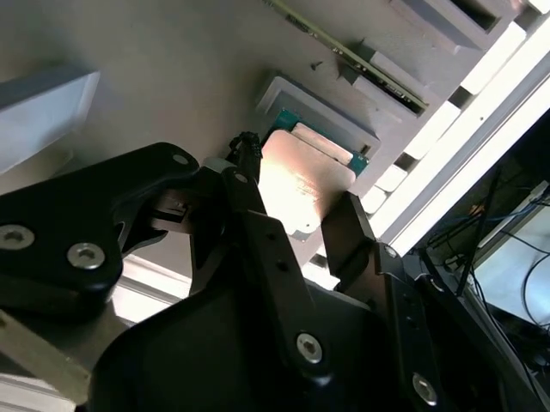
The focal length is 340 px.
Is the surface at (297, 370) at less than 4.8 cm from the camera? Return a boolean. False
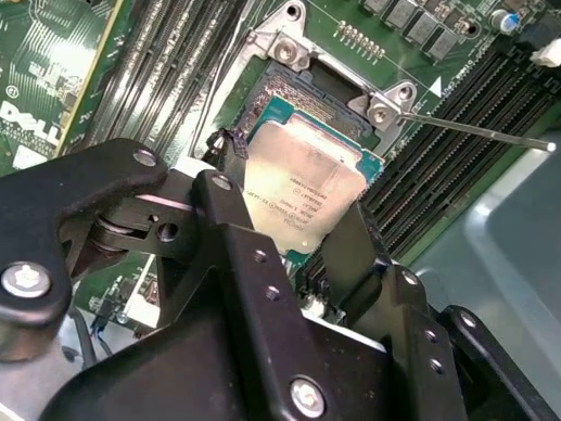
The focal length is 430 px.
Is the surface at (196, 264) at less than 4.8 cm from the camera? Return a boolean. False
